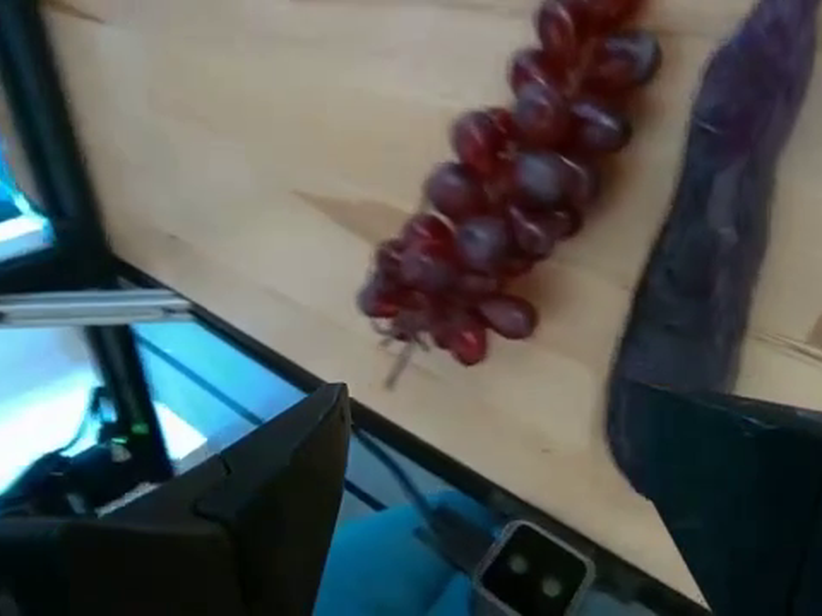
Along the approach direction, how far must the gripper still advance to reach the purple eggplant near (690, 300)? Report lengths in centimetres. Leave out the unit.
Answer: 5.4
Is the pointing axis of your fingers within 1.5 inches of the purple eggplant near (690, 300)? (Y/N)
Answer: N
